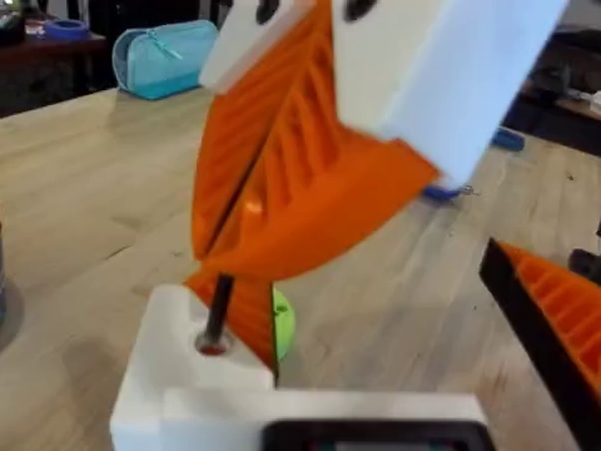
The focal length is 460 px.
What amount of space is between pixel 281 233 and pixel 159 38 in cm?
69.1

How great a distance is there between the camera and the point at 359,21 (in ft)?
0.37

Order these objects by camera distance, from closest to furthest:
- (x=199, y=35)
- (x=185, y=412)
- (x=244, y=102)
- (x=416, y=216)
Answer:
1. (x=185, y=412)
2. (x=244, y=102)
3. (x=416, y=216)
4. (x=199, y=35)

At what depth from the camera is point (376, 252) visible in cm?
48.4

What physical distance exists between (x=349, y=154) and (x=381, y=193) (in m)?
0.01

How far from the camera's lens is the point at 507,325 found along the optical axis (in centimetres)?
42.8

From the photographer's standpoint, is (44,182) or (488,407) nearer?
(488,407)

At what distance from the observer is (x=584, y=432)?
9.4 centimetres

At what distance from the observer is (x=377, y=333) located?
1.276 feet

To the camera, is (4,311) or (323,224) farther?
(4,311)

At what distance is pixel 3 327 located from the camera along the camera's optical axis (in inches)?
12.66

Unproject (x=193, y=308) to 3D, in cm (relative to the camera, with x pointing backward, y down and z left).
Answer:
(-13.6, 2.5, 3.2)

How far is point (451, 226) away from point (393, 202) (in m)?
0.46

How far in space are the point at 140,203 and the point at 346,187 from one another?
40.9 cm

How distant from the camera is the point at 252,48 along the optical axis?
0.502 ft

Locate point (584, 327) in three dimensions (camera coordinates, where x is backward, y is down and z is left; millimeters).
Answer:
(-104, 22, -62)

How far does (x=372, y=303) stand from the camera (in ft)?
1.37
